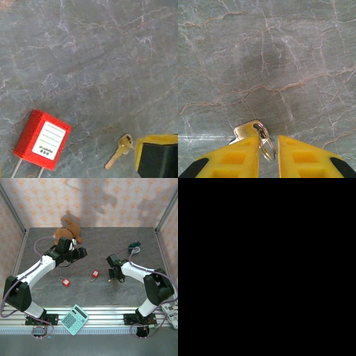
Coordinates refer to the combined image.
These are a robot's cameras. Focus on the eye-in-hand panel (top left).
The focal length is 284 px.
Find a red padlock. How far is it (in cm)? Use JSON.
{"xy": [42, 139], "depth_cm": 26.1}
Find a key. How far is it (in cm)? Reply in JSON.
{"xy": [117, 151], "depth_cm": 35.3}
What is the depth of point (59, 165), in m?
0.297
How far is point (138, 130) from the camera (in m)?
0.381
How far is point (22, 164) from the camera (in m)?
0.269
